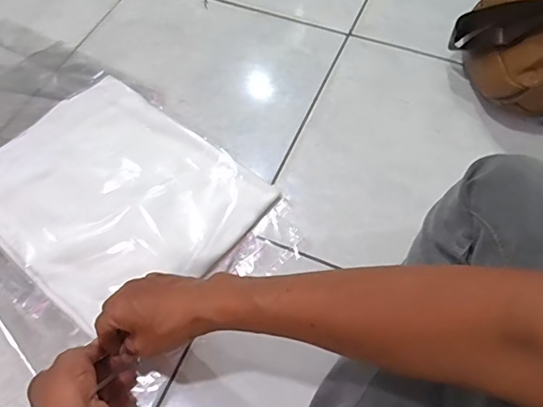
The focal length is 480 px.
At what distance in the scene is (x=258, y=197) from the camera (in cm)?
60.9

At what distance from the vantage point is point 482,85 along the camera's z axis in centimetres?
69.7

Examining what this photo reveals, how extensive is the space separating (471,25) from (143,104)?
0.484m

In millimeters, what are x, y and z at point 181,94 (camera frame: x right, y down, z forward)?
(-135, -164, 715)

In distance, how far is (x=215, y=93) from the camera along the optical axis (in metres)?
0.729

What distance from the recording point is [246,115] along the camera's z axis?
708 millimetres

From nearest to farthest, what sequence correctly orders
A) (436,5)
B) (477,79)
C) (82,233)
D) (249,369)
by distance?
(249,369)
(82,233)
(477,79)
(436,5)

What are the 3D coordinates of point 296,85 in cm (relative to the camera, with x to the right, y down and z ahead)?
(3.8, -18.2, 74.4)

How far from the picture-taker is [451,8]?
84.0 centimetres

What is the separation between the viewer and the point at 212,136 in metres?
0.677

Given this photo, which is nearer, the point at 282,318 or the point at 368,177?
the point at 282,318

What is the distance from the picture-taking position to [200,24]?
80.3cm

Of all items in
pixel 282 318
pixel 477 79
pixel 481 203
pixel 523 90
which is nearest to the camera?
pixel 282 318

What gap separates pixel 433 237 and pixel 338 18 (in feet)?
1.650

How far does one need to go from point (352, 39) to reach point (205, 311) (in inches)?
22.38

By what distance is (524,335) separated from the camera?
11.16 inches

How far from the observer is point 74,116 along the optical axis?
0.659 m

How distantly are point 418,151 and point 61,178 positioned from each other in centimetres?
48.0

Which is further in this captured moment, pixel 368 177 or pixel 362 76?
pixel 362 76

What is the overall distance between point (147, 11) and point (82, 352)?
0.608 m

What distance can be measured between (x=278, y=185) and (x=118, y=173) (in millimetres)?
210

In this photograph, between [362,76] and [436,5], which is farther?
[436,5]

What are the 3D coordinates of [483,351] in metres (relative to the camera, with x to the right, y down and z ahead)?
(0.128, 0.090, 0.300)
